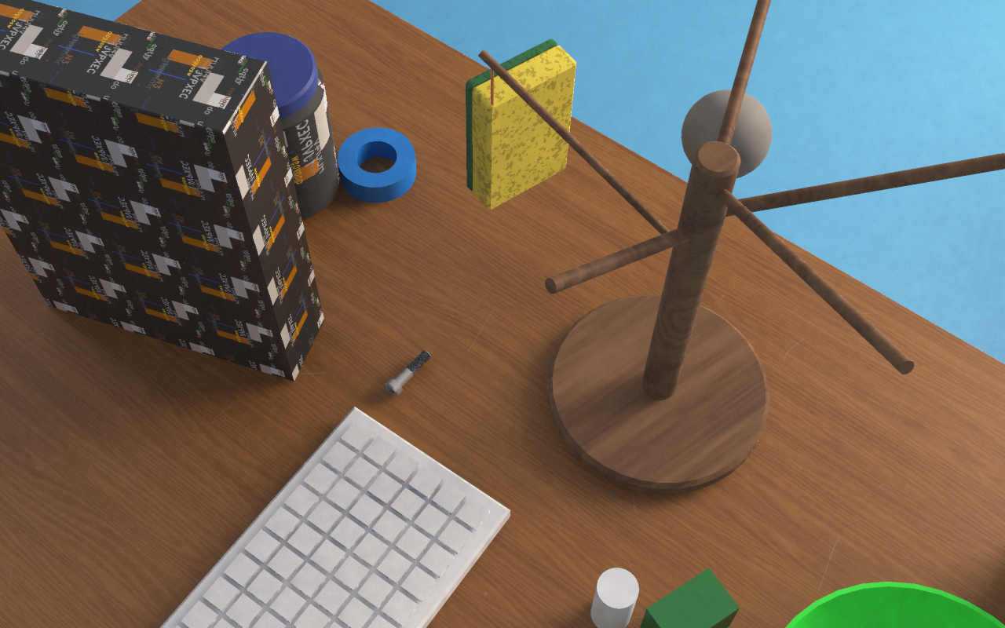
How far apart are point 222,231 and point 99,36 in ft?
0.41

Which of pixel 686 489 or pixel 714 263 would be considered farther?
pixel 714 263

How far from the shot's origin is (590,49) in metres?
1.88

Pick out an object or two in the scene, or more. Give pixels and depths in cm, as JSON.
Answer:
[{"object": "bolt", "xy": [407, 374], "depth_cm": 81.3}, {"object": "cylinder", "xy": [614, 598], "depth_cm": 69.1}]

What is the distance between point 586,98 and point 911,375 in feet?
3.53

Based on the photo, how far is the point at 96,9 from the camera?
1913mm

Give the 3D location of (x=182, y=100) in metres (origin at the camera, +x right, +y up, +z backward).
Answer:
(-0.167, 0.111, -0.610)

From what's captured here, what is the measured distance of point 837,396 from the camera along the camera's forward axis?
819 millimetres

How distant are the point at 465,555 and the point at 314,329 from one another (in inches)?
7.93

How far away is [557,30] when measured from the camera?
190.1 centimetres

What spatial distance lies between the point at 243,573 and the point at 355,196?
31.3 centimetres

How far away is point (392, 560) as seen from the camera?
0.73 meters

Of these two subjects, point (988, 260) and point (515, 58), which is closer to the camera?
point (515, 58)

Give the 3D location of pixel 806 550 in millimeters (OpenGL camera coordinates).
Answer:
(197, -153, -758)

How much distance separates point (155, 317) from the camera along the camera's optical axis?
807 mm

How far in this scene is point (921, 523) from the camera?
2.524ft

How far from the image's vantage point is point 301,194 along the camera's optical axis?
864 mm

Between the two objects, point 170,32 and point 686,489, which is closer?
point 686,489
